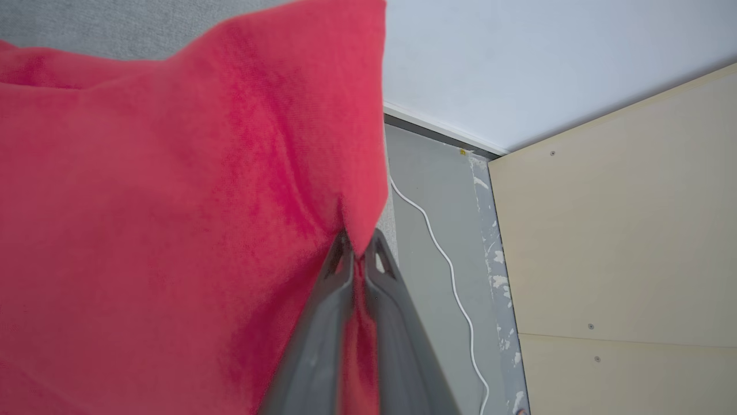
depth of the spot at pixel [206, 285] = 12.5 centimetres
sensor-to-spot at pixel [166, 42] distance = 17.0 centimetres
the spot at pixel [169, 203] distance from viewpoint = 12.2 centimetres
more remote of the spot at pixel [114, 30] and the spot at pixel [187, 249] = The spot at pixel [114, 30]
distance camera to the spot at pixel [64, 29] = 13.8 centimetres
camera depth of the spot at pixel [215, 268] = 12.6 centimetres
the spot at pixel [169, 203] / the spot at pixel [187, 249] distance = 2.2 centimetres
